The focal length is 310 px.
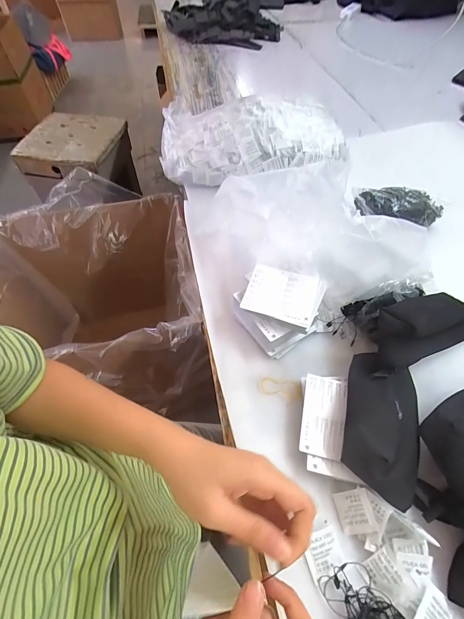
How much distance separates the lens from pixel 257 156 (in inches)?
26.07

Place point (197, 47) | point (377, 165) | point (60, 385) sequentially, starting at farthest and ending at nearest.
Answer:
1. point (197, 47)
2. point (377, 165)
3. point (60, 385)

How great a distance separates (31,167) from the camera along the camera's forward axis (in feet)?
4.567

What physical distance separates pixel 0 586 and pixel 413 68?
1758 mm

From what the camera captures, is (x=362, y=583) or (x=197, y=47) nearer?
(x=362, y=583)

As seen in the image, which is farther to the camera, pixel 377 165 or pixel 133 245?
pixel 133 245

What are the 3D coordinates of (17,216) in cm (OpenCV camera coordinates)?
(-62.5, -27.2, 89.2)

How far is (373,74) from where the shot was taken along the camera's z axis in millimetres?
1259

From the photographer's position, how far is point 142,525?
0.978 ft

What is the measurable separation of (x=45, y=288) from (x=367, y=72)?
4.937 ft

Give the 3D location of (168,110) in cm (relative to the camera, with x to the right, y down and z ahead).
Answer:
(-16.5, -52.2, 80.2)

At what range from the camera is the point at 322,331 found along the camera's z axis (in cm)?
49.1

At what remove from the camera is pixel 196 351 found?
2.441ft

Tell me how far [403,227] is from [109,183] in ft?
2.789

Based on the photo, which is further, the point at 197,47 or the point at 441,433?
the point at 197,47

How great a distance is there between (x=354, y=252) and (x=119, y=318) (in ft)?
3.855

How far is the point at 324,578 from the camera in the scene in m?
0.313

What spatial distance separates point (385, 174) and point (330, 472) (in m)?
0.667

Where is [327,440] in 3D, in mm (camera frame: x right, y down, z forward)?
(115, 158, 370)

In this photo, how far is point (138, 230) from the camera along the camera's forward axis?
1.036 meters

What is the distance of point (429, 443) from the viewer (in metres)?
0.352

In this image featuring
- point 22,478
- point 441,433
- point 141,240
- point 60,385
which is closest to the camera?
point 22,478

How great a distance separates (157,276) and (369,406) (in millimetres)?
1005
